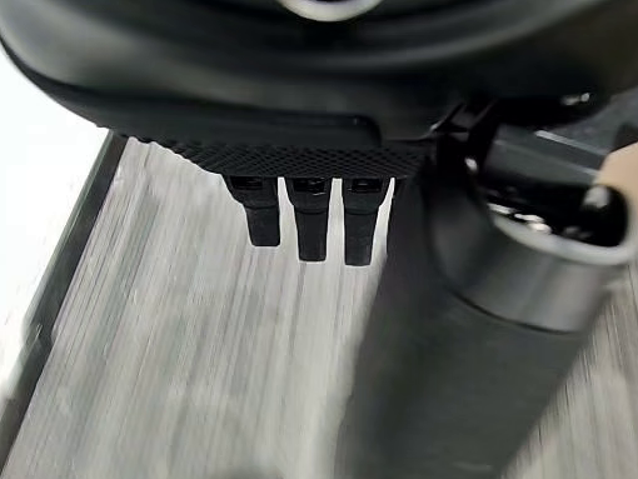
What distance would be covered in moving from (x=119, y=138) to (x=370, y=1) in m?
0.706

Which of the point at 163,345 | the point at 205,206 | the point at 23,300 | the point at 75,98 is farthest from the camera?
the point at 205,206

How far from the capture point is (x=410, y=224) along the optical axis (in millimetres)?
66

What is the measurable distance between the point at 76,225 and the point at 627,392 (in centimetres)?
96.4

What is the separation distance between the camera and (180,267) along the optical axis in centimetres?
61.4

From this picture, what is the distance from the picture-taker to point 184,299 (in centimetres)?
59.6

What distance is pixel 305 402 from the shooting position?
569 millimetres

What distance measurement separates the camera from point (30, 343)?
494mm

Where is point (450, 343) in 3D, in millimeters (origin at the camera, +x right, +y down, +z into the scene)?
(21, 17, 60)

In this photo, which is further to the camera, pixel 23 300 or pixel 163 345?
pixel 163 345

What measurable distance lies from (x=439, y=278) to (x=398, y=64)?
3.2 cm

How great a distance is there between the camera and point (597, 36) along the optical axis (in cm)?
4.1

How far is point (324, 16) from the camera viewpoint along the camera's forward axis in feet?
0.153

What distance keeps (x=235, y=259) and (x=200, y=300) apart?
0.084m

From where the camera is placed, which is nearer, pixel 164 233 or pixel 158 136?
pixel 158 136

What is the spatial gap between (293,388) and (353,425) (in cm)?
52.9

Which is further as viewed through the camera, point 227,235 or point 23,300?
point 227,235

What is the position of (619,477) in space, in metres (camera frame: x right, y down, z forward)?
(0.504, 0.399, 0.601)

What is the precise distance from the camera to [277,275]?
635 millimetres

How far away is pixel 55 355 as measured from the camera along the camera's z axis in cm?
53.9

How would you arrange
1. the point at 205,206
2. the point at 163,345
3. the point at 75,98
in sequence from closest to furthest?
the point at 75,98, the point at 163,345, the point at 205,206

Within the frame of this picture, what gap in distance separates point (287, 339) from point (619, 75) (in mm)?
588

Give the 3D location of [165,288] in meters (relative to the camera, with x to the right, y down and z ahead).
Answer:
(-0.235, 0.075, 0.598)
